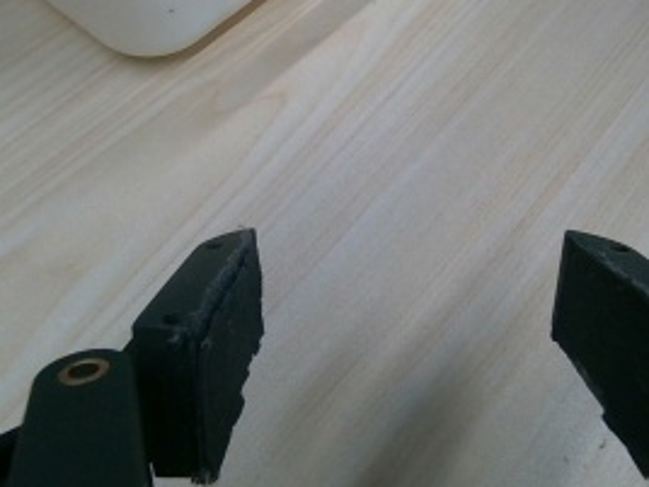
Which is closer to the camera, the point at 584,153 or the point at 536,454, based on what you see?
the point at 536,454

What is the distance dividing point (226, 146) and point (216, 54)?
39mm

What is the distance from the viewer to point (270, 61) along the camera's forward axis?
0.584 feet

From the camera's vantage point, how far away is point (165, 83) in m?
0.176

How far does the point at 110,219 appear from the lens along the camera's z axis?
0.509 ft

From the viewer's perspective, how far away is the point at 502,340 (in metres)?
0.131

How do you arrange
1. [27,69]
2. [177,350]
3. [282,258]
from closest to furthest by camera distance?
1. [177,350]
2. [282,258]
3. [27,69]

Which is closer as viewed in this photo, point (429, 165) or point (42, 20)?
point (429, 165)

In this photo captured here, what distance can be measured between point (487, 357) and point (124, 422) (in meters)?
0.095

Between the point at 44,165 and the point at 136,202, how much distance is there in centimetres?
3.4

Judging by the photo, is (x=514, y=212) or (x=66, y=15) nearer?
(x=514, y=212)

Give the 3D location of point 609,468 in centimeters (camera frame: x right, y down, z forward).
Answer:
(6.6, 5.2, 11.7)

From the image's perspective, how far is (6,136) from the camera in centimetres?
17.1

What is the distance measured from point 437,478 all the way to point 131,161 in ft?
0.406

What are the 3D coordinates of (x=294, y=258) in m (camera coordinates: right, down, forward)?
(-0.008, 0.004, 0.146)

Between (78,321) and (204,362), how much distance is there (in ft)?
0.284

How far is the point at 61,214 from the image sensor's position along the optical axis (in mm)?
157

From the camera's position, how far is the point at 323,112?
167mm

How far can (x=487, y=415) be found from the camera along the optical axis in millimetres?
124

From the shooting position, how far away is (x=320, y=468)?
122mm

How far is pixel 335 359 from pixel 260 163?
0.210 ft

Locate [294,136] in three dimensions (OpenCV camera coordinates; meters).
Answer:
(-0.009, -0.033, 0.164)

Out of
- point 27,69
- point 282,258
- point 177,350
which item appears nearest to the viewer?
point 177,350
